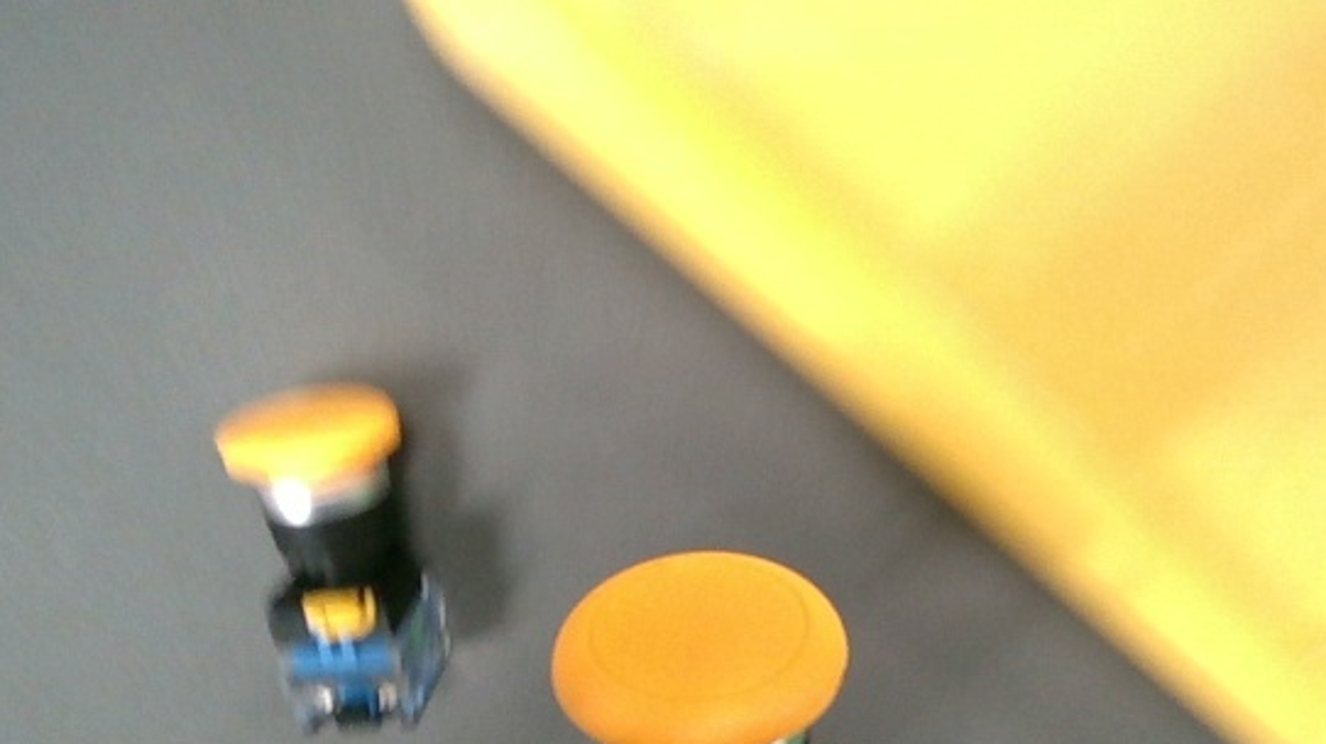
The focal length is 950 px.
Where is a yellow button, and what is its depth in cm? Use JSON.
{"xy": [700, 657], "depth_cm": 13.1}
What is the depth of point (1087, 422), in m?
0.247
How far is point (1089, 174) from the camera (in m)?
0.222
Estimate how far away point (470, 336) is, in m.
0.233
